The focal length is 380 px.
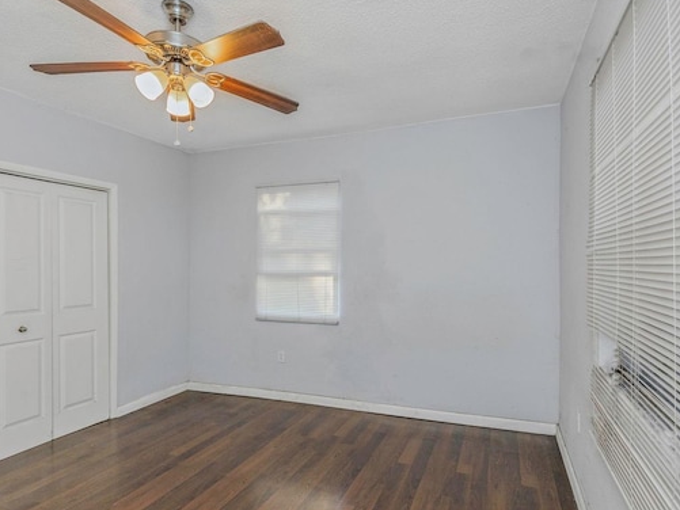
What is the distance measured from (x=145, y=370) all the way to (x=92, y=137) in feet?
7.52

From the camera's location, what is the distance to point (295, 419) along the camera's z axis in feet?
11.6

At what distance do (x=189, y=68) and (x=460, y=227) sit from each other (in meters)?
2.39

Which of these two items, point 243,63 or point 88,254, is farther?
point 88,254

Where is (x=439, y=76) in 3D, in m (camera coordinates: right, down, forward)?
(0.69, -1.22, 2.59)

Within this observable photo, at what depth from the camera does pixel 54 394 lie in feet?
11.0

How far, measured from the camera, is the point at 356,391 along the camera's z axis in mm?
3730

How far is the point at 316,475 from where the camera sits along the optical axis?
259 centimetres

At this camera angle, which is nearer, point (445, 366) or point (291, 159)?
point (445, 366)

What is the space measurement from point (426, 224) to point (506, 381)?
154 centimetres

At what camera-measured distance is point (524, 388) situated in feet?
10.3

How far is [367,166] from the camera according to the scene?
3.73m

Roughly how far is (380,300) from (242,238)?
1.74 meters

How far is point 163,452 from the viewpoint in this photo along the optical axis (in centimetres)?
301

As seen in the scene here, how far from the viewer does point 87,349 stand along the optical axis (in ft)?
11.8

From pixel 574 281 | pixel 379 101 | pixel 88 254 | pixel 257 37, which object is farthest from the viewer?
pixel 88 254

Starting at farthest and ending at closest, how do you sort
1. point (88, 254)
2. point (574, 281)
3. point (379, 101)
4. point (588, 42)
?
point (88, 254), point (379, 101), point (574, 281), point (588, 42)

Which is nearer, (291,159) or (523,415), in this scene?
(523,415)

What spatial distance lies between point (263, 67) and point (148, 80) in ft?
2.78

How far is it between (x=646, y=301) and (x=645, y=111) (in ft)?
2.05

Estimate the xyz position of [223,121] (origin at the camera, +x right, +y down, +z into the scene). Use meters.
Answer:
(-1.04, -1.21, 3.57)

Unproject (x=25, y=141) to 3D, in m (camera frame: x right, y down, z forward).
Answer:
(-2.40, -0.87, 3.14)

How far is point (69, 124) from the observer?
3.43 m
